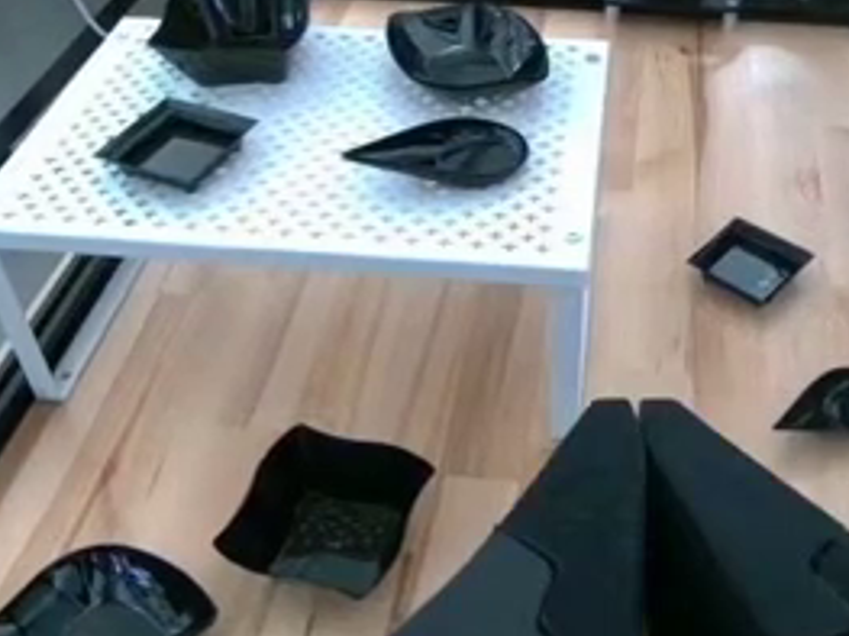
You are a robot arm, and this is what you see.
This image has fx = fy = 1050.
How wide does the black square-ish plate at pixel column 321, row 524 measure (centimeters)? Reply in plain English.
For the black square-ish plate at pixel column 321, row 524, the width is 8.1 cm.
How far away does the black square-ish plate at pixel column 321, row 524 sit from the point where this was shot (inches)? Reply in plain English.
From the viewpoint of this photo, the black square-ish plate at pixel column 321, row 524 is 20.9 in away.
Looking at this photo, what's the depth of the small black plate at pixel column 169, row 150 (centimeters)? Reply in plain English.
From the viewpoint of this photo, the small black plate at pixel column 169, row 150 is 54.9 cm away.
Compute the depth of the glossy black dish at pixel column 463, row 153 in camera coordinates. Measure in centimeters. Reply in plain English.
In camera coordinates, the glossy black dish at pixel column 463, row 153 has a depth of 53.9 cm.
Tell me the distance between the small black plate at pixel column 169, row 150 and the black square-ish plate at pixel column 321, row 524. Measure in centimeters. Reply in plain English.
The Euclidean distance from the small black plate at pixel column 169, row 150 to the black square-ish plate at pixel column 321, row 524 measures 21.1 cm.
